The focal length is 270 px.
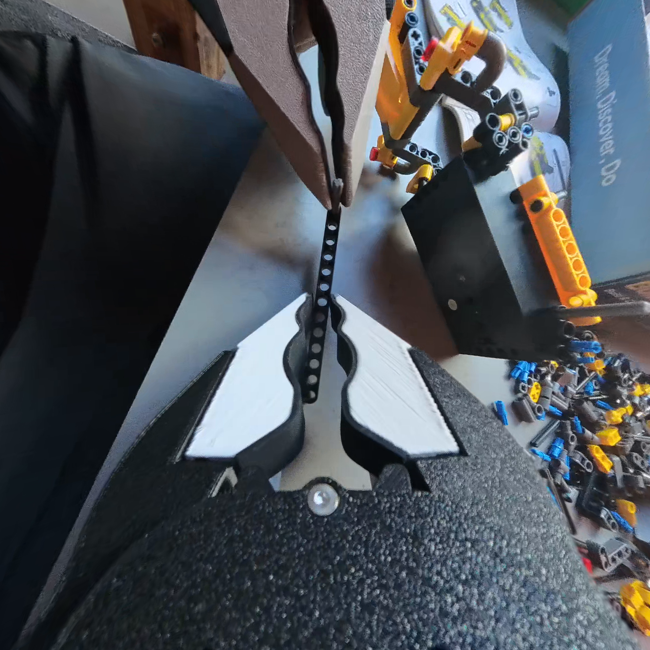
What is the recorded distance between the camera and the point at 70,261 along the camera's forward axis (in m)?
0.184

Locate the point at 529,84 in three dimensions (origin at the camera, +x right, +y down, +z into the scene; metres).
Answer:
(0.182, -0.214, 0.243)

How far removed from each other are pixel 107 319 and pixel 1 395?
0.216 ft

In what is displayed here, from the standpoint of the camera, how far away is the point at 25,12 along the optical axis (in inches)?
30.52

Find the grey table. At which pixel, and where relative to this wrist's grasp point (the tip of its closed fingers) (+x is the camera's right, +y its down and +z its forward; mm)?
(246,281), offset (-42, -9, -6)

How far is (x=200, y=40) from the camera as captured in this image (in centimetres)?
72.8

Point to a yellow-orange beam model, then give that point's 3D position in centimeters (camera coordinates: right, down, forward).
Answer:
[558, 242], at (10.6, -3.7, 12.4)

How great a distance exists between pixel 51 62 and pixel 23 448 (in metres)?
0.276

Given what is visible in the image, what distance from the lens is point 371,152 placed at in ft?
0.586

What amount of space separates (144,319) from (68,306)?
43 mm

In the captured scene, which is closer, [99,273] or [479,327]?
[479,327]

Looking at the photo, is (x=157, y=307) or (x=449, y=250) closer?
(x=449, y=250)

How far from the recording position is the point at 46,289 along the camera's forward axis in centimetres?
17.4

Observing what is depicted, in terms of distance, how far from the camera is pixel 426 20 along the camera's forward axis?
241 mm

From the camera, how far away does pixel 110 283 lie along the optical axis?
198 mm

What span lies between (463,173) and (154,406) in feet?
0.578

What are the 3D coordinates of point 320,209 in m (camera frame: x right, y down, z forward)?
(-0.003, -0.072, 0.170)

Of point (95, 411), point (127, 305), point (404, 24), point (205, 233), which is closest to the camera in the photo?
point (404, 24)

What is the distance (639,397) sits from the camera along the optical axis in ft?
0.737
